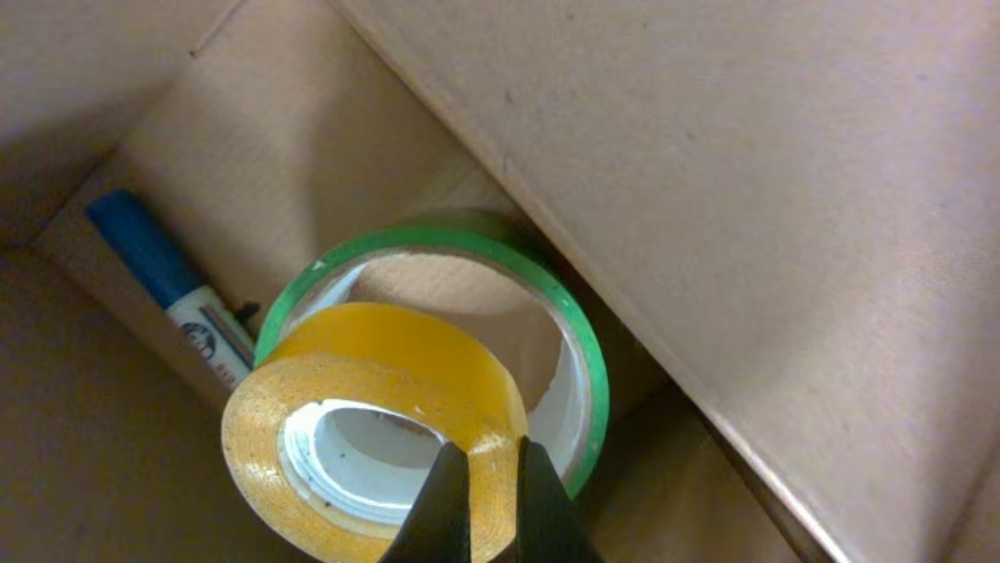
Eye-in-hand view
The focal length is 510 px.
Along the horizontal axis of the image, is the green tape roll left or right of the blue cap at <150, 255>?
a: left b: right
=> b
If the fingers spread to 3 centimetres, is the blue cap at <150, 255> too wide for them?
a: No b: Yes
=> a
